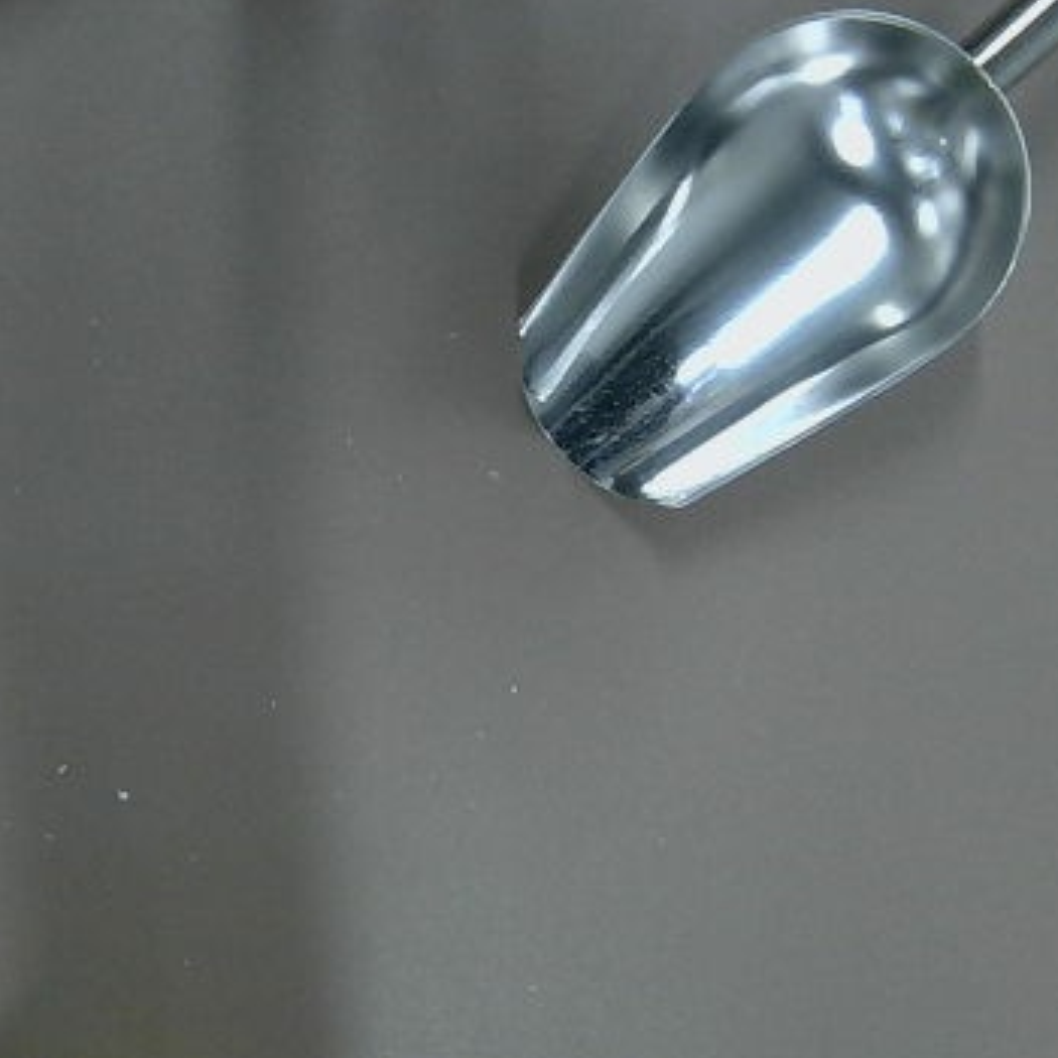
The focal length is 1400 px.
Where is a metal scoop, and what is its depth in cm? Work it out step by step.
Pixel: (778, 252)
Opposite edges: (804, 19), (1021, 247)
Apparent size = sqrt((1021 - 804)^2 + (247 - 19)^2) = 315 px
Actual size ≈ 8.3 cm
Distance from the camera = focal length * actual size / apparent size = 1400 * 8.3 / 315 = 36.9 cm
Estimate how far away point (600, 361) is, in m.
0.391
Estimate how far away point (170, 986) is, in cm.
40.5
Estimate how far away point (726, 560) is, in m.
0.405
